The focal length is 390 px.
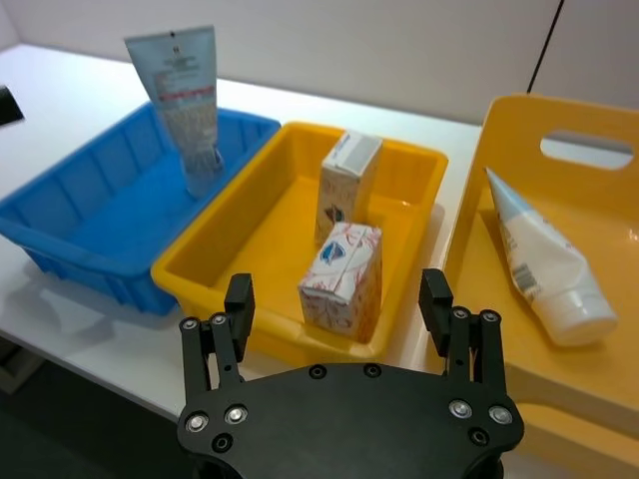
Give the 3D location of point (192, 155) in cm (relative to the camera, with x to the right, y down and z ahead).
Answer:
(-12.6, -8.1, 38.1)

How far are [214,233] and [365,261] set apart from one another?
0.152m

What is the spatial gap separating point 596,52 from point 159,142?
533 mm

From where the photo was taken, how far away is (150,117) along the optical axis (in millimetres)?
466

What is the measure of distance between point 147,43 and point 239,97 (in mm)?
309

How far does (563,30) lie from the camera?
1.482 feet

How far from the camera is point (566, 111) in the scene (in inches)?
13.92

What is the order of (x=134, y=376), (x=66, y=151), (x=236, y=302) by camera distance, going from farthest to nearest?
(x=66, y=151) → (x=134, y=376) → (x=236, y=302)

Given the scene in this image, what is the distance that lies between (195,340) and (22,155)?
1.754 feet

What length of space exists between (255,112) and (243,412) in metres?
0.533

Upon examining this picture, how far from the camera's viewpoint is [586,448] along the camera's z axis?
0.203m

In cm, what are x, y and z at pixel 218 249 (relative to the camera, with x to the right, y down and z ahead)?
(-9.2, 1.1, 34.9)

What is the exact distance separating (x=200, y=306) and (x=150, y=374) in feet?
0.280

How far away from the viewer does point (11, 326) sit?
339 millimetres

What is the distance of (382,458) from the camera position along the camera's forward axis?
0.096 metres

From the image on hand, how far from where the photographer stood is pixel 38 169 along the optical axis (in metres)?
0.499

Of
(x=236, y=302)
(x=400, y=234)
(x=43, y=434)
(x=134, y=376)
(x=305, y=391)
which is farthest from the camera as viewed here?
(x=43, y=434)

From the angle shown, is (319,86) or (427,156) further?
(319,86)

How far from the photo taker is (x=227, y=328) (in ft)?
0.492

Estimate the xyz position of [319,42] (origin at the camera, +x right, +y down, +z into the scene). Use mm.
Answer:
(-4, -291, 579)

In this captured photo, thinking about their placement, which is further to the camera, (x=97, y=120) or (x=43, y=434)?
(x=43, y=434)

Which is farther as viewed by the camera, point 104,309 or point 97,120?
point 97,120

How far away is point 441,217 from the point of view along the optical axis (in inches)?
16.44
